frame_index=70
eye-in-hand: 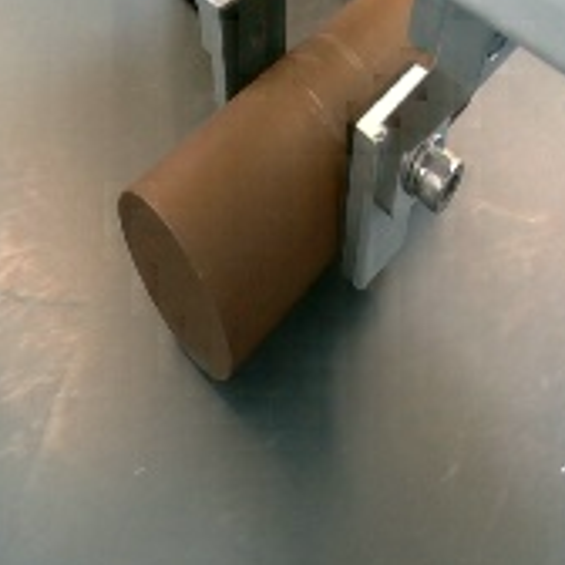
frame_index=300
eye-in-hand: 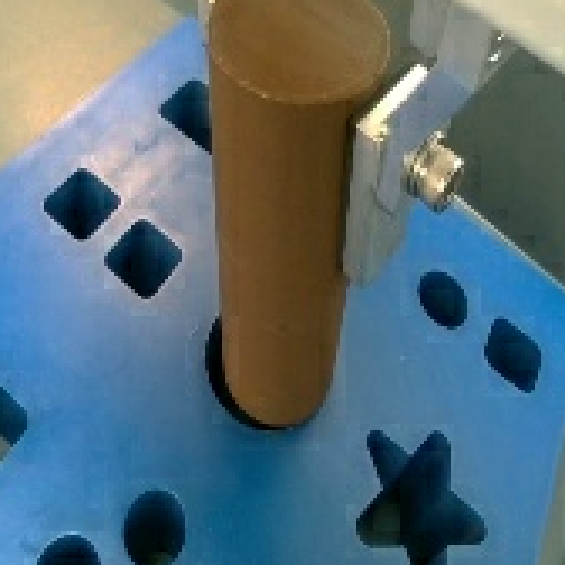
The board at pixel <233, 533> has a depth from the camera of 16.3 cm.
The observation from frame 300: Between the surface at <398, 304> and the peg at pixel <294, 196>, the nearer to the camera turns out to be the peg at pixel <294, 196>.
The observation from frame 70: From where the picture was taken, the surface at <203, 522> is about 11.9 cm away.
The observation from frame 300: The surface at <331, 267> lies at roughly 13.5 cm from the camera.
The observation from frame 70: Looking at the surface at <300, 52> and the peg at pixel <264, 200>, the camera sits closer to the peg at pixel <264, 200>.
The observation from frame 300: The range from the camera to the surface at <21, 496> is 15.6 cm.
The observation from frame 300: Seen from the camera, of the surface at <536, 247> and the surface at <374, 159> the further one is the surface at <536, 247>.
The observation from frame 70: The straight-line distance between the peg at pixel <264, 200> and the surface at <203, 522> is 5.8 cm.
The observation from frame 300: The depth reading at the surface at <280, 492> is 17.2 cm.
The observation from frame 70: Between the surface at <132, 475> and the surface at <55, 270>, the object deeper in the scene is the surface at <55, 270>.
